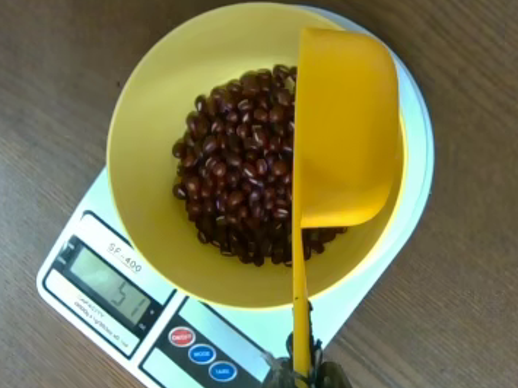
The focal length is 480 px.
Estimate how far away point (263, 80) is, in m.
0.221
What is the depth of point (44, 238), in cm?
28.5
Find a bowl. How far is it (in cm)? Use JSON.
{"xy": [238, 38], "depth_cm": 20.1}
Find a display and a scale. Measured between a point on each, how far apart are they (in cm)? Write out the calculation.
Display: pixel (95, 274), depth ~ 26.1 cm
Scale: pixel (190, 344), depth ~ 25.4 cm
Offset across the image ~ 6.6 cm
Depth offset = 26.1 - 25.4 = 0.7 cm
Straight-line distance = sqrt(offset across the image**2 + depth offset**2) = sqrt(6.6**2 + 0.7**2) = 6.6 cm
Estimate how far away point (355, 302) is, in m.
0.243
